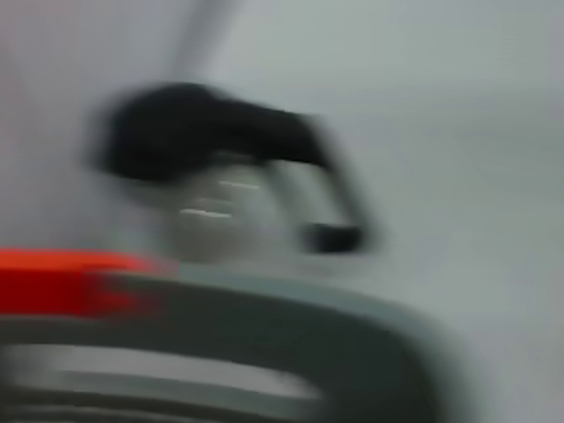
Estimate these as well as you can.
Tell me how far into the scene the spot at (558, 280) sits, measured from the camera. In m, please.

0.554m

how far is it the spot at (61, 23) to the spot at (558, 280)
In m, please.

0.330m

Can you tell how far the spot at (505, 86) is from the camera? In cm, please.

69.1cm

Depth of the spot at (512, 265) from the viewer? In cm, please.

56.7cm

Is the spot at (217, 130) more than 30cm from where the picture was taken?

Yep

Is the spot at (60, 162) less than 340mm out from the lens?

Nope

